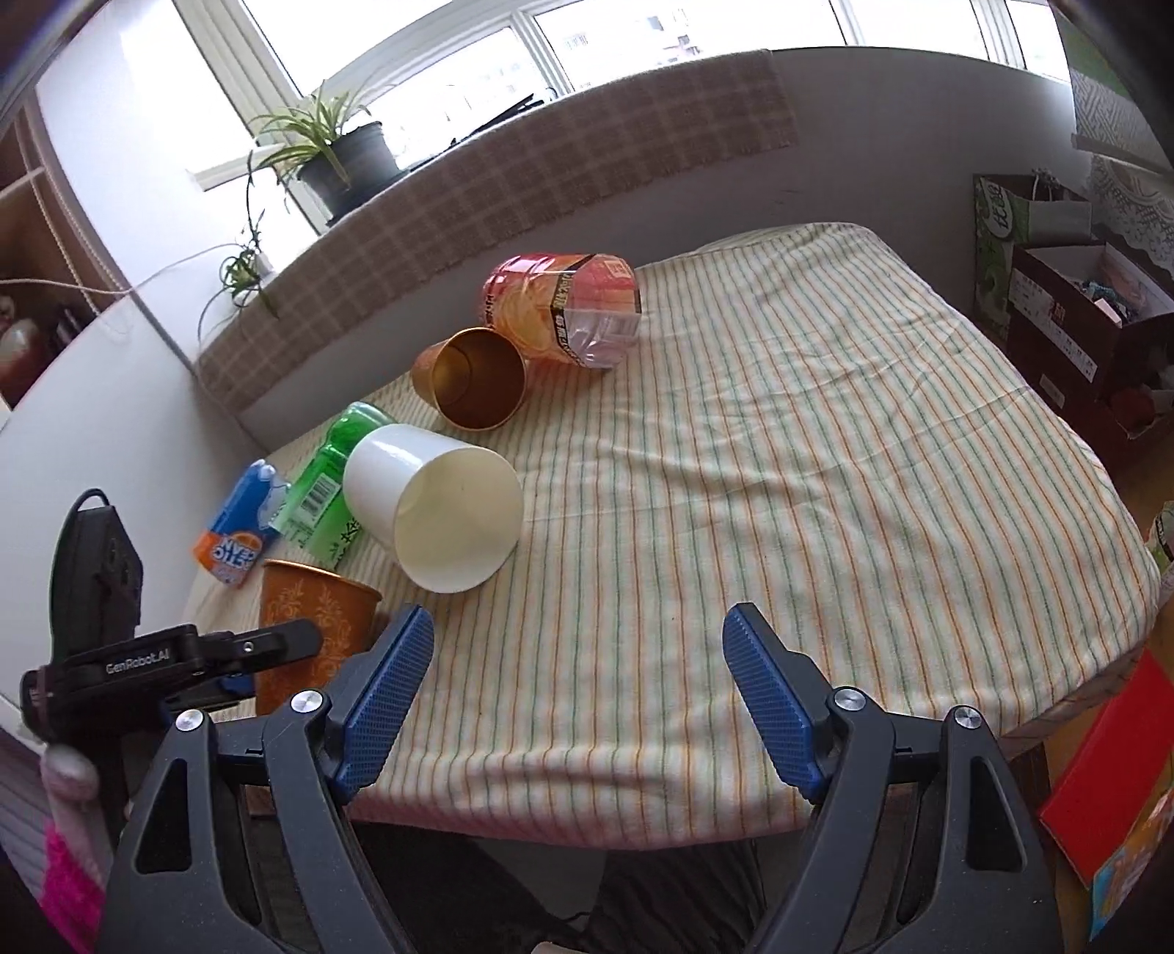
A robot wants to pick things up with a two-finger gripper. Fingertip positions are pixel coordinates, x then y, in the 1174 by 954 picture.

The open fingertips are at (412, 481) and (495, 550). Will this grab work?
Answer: No

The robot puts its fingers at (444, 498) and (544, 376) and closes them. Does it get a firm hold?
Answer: No

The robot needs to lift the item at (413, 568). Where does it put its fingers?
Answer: [[357, 557], [470, 442]]

